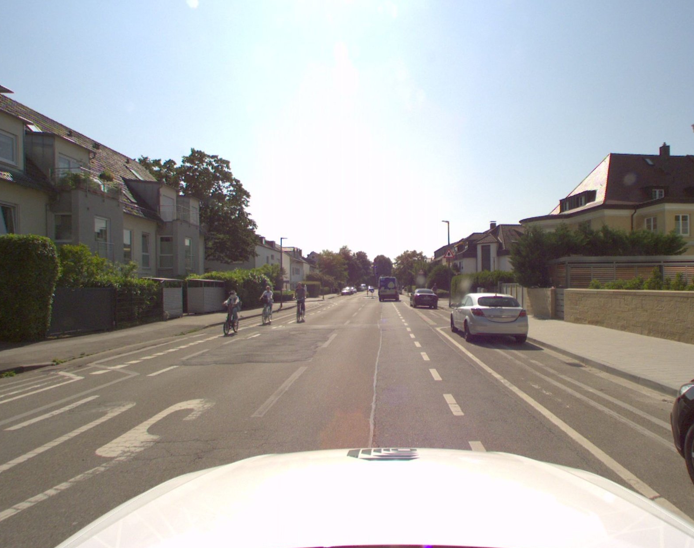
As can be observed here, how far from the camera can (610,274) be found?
18007 millimetres

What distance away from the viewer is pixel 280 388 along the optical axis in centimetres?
642

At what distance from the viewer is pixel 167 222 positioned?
1203 inches

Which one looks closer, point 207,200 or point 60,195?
point 60,195

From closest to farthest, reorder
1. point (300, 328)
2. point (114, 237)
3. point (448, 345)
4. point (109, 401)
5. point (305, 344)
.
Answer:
point (109, 401) → point (448, 345) → point (305, 344) → point (300, 328) → point (114, 237)

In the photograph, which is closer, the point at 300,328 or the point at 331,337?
the point at 331,337

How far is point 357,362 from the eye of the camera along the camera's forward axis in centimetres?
867

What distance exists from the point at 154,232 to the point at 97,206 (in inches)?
320

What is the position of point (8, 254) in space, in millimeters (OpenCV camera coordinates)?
(-9948, -540, 13434)

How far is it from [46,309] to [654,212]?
3450cm

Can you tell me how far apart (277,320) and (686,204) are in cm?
2778

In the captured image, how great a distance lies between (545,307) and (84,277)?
19743mm

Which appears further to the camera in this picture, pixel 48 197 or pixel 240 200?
pixel 240 200

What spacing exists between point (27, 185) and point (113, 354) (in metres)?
12.3

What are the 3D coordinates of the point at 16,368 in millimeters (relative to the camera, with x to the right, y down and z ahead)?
(-6968, 2002, 9547)

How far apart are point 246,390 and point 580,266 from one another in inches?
659

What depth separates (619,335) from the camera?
36.8ft

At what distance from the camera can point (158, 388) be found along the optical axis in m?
6.86

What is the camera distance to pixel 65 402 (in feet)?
20.7

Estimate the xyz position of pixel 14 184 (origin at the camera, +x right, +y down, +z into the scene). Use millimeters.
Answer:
(-14039, -3719, 19374)

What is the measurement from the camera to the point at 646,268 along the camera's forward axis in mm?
17981

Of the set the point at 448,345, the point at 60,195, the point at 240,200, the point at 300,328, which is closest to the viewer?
the point at 448,345

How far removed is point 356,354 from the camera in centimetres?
954
